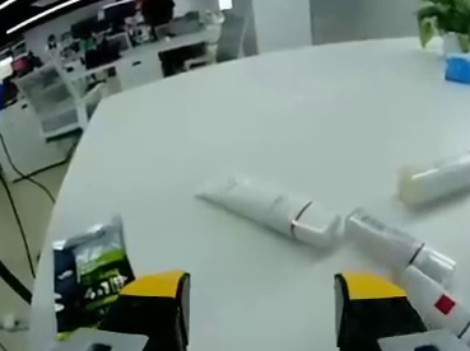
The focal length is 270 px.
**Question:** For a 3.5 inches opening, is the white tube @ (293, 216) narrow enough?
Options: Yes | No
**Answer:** Yes

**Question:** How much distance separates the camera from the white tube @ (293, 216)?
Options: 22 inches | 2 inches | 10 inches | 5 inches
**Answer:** 10 inches

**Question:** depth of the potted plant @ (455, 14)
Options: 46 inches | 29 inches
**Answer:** 29 inches

